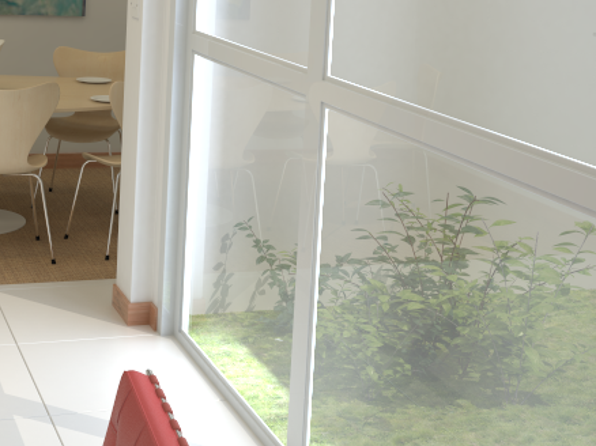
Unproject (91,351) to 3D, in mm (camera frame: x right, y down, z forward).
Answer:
(-814, 501, 4837)

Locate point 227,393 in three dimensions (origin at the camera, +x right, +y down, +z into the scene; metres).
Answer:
(-0.25, 0.60, 4.46)

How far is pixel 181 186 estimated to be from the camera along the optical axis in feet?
16.1

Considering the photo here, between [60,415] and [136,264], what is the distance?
3.28ft

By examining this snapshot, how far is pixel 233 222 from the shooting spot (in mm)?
4369

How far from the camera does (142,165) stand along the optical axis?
16.4 feet

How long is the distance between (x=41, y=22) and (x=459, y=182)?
5451mm

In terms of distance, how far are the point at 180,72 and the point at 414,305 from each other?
201 centimetres

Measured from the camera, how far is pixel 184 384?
4.58 meters

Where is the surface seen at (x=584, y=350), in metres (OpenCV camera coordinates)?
(0.56, 0.24, 2.46)

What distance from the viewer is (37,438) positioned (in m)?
4.05

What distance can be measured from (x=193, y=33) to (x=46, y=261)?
1.78m

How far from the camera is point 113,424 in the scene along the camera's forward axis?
8.11 ft

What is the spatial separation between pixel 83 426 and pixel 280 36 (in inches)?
58.1

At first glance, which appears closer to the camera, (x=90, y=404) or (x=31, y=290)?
(x=90, y=404)

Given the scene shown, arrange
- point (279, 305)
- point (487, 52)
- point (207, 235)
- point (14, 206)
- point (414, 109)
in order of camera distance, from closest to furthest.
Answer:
1. point (487, 52)
2. point (414, 109)
3. point (279, 305)
4. point (207, 235)
5. point (14, 206)

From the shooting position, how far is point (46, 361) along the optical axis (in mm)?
4710

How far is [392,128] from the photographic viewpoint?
3.14m

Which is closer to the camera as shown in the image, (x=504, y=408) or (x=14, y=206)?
(x=504, y=408)

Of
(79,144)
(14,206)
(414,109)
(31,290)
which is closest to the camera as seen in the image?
(414,109)

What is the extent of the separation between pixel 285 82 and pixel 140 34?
1.26 m

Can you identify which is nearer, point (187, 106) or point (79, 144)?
point (187, 106)

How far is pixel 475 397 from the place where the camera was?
286 centimetres
